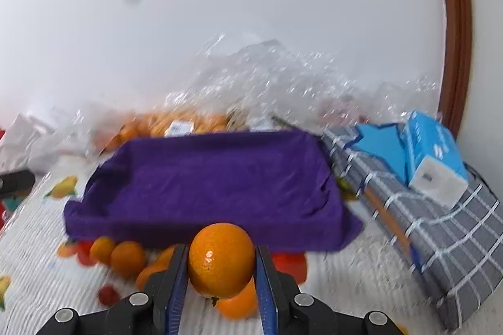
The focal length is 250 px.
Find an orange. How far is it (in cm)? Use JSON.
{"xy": [221, 250], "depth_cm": 10.5}
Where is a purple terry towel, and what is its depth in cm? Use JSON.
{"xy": [159, 190], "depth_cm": 36.5}
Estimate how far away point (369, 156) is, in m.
0.30
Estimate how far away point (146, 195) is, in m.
0.36
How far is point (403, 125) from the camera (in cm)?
36.8
